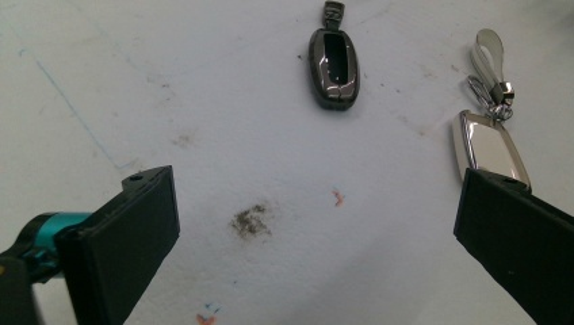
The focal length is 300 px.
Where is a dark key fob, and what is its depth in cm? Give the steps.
Location: (333, 62)
Opposite edges: (309, 60), (355, 52)
Span in the image = √((355 − 309)² + (60 − 52)²) = 47 px
Physical span ≈ 3.9 cm
Distance = focal length × physical span ÷ span in the image = 300 × 3.9 ÷ 47 = 24.9 cm
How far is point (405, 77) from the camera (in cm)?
25.7
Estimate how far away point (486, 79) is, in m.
0.260
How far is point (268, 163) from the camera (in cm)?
19.3
